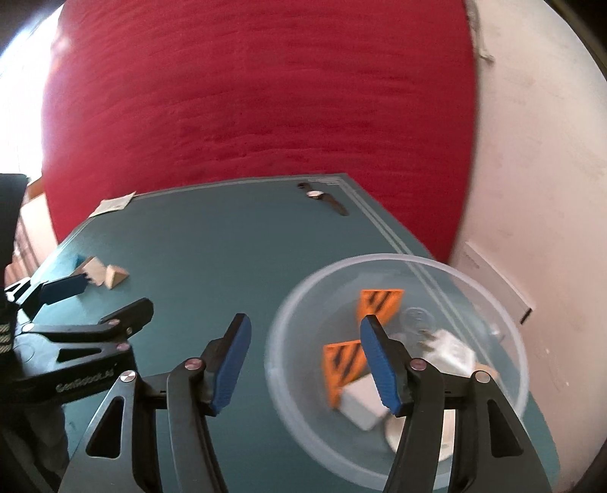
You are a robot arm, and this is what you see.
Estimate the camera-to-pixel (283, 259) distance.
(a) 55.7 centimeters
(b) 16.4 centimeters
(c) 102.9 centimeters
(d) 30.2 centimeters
(d) 30.2 centimeters

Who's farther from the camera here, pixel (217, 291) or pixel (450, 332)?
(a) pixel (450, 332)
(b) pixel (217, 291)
(b) pixel (217, 291)

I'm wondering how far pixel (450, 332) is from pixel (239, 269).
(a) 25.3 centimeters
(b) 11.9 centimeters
(a) 25.3 centimeters

